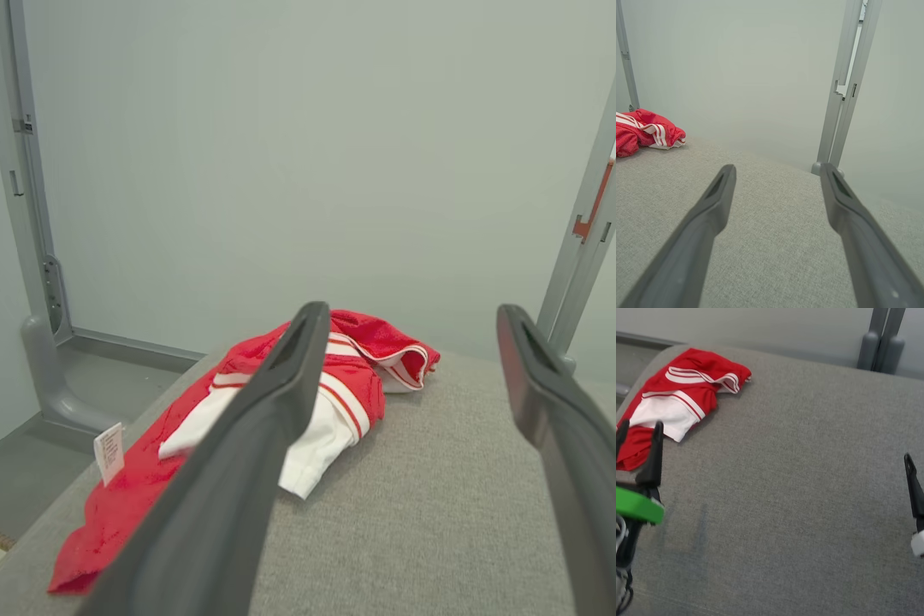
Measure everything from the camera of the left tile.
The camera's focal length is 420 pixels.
The real-world distance between the spot at pixel <255, 321> and the spot at pixel <611, 193> is approximately 705 mm.
Looking at the spot at pixel <0, 289> and the garment at pixel <357, 377>, the one further back is the spot at pixel <0, 289>.
The distance from the camera to the spot at pixel <611, 193> is 581 mm.
